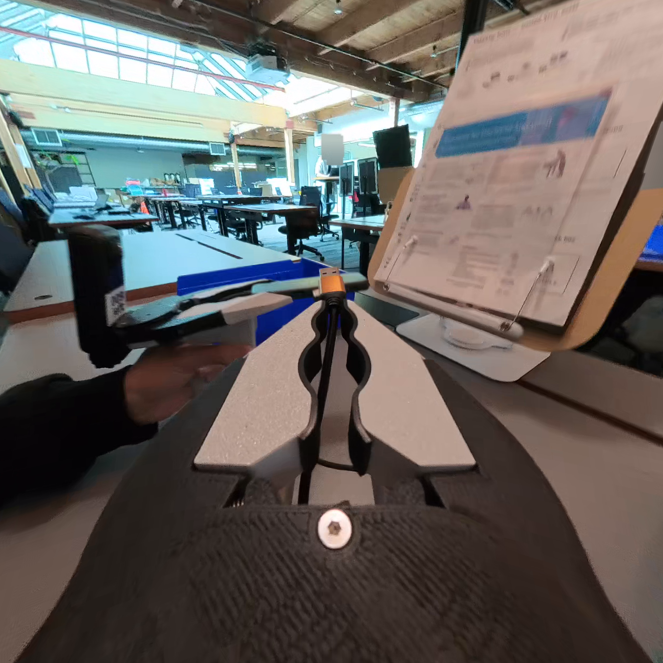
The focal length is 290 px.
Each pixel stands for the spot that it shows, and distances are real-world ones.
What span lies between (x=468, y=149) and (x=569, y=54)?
146 mm

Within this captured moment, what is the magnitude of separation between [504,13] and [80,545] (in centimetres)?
673.2

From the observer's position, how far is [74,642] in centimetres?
4.0

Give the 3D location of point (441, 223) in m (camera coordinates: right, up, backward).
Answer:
(0.172, 0.169, -0.442)

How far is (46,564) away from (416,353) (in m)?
0.32

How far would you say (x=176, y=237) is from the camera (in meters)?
1.56

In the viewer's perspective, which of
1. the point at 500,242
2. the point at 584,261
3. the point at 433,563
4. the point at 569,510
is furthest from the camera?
the point at 500,242

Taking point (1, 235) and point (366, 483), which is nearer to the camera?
point (366, 483)

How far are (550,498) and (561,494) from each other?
29.1 cm

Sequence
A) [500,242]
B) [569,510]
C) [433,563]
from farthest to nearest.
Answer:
[500,242], [569,510], [433,563]

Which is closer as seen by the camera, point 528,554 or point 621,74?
point 528,554

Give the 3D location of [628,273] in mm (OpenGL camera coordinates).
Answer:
(305, 60, -290)

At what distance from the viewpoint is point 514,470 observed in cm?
6.3

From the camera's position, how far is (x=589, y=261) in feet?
1.02

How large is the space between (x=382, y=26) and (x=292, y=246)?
445.8 centimetres

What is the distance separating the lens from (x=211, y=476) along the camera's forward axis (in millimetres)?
62

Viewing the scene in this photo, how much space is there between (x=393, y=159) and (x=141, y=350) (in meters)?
1.95

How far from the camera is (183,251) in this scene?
1184 millimetres

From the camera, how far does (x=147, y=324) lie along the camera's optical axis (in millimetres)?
252

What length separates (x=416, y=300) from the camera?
0.43 metres

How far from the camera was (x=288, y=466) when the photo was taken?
0.232 ft

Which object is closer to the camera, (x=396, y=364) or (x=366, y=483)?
(x=396, y=364)

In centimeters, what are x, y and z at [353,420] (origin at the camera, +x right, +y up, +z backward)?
(0.6, -2.3, -7.5)
